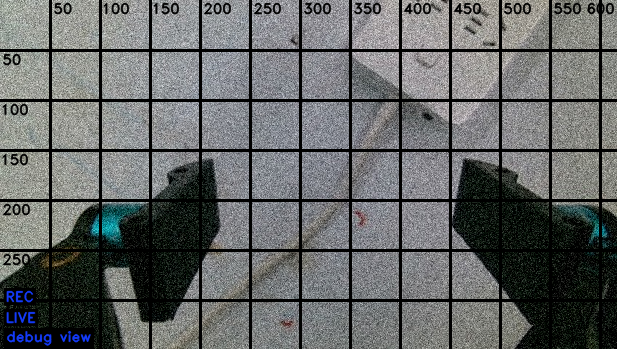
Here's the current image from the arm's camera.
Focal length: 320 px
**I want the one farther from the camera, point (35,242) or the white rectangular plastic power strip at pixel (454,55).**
point (35,242)

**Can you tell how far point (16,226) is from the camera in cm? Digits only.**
24.8

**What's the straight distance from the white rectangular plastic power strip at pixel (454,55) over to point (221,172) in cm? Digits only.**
17.6

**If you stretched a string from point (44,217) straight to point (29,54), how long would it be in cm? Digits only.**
12.7

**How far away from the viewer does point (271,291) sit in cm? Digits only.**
23.6

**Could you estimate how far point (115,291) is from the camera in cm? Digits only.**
24.4

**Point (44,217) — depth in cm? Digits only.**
24.6

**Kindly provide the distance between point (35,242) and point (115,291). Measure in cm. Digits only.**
7.5

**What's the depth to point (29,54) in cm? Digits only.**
24.2

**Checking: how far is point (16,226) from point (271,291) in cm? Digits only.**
20.9

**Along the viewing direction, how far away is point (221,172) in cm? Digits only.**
23.6

